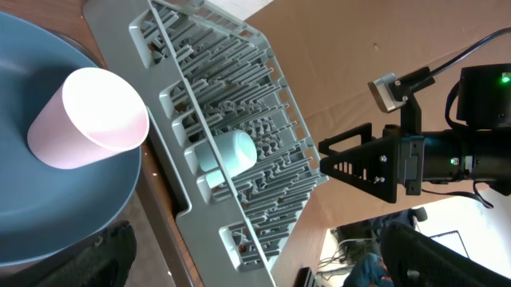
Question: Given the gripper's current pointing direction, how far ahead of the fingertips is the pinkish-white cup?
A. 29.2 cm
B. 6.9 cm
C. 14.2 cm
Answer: C.

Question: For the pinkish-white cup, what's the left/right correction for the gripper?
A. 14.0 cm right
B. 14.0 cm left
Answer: B.

